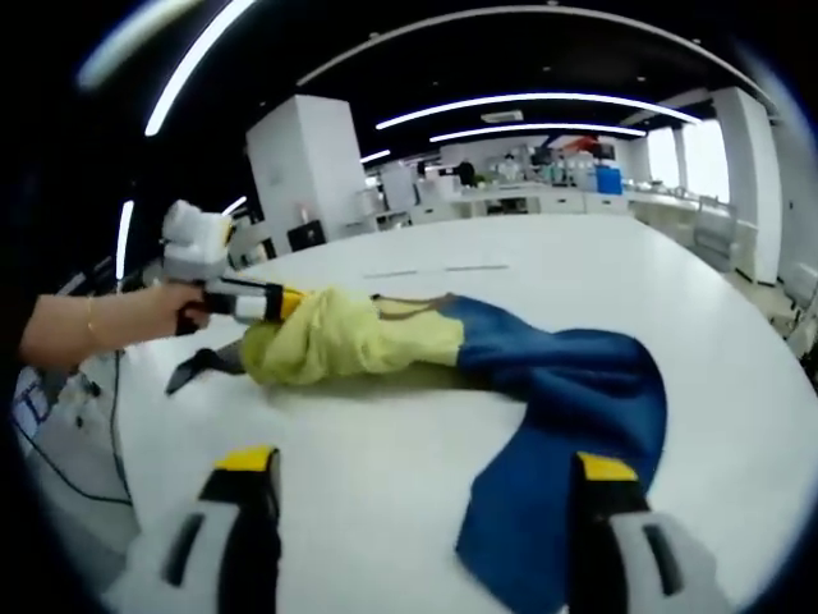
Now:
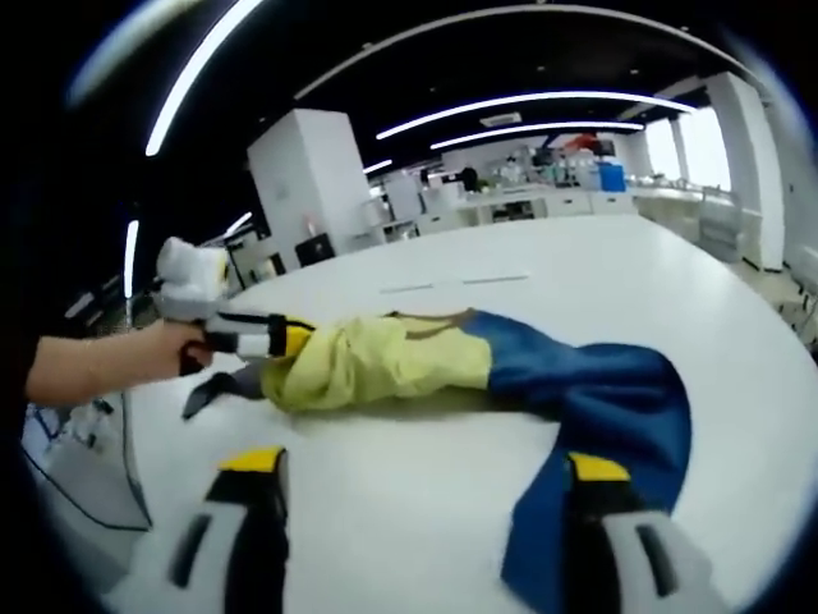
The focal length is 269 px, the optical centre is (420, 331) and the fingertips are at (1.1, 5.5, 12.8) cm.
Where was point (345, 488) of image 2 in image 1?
[313, 460]
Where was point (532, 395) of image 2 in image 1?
[499, 374]
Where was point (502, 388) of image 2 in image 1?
[471, 365]
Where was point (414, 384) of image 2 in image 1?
[385, 360]
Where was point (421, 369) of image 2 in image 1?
[392, 345]
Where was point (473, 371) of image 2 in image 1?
[443, 348]
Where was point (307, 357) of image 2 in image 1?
[284, 332]
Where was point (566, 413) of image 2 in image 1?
[534, 393]
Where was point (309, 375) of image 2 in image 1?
[287, 350]
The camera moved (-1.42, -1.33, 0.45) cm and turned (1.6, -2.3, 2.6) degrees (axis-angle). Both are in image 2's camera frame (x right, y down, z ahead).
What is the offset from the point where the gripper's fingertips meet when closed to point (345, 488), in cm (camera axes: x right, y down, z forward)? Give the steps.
Match in image 1: (313, 460)
Lens distortion: too large to triangulate
Estimated depth ≈ 17.2 cm
Right of the camera ≈ -5.6 cm
Down from the camera ≈ 11.7 cm
From the fingertips = (right, down, depth) − fingertips = (-5.6, 11.7, 17.2) − (1.1, 5.5, 12.8) = (-6.7, 6.2, 4.4) cm
Is that point where the fingertips would close? no
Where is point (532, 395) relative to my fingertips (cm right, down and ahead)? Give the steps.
Match in image 1: (499, 374)
Lens distortion: too large to triangulate
Estimated depth ≈ 18.8 cm
Right of the camera ≈ 8.5 cm
Down from the camera ≈ 4.9 cm
From the fingertips = (right, down, depth) − fingertips = (8.5, 4.9, 18.8) − (1.1, 5.5, 12.8) = (7.4, -0.6, 6.0) cm
Is that point where the fingertips would close? no
